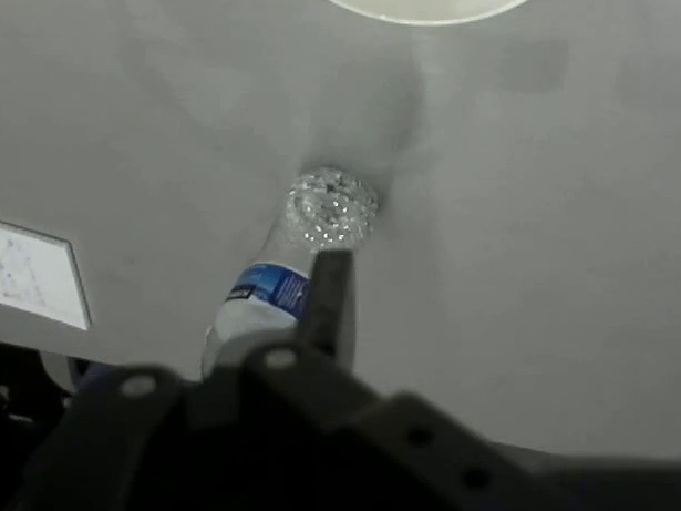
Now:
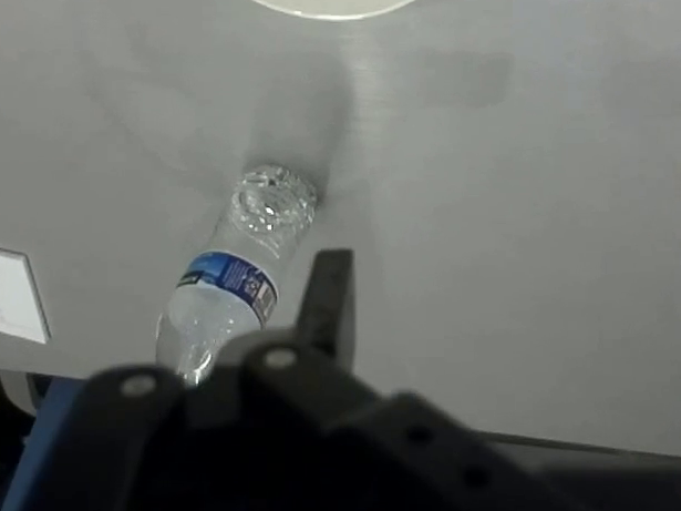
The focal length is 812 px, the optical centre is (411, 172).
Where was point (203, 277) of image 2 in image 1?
[255, 292]
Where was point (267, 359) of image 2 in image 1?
on the gripper
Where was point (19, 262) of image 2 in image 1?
[62, 248]
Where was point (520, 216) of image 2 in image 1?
[601, 239]
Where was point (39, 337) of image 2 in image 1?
[80, 323]
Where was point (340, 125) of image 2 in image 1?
[409, 131]
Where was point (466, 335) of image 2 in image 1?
[529, 355]
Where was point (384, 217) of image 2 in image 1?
[450, 230]
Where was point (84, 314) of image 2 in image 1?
[127, 304]
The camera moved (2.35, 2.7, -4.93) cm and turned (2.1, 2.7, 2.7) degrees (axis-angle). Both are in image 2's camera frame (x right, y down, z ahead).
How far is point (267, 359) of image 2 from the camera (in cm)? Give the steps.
In image 1: it moves with the camera, so can't triangulate
Estimated depth: about 11.5 cm
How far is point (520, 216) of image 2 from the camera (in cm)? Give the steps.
In image 1: (601, 239)
Lens distortion: small
With the camera's turn undone = (601, 239) rotated by (-2.1, -2.7, -2.7) degrees = (565, 260)
Parallax in x = 565 - 520 = 45 px
Pixels from centre = 565 - 411 = 154 px
Depth = (focal length * move right - pixels from centre * move ahead) / parallax = (812 * 2.35 - 154 * (-4.93)) / 45 = (1908.2 - (-759.22)) / 45 = 2667.42 / 45 = 59.3 cm
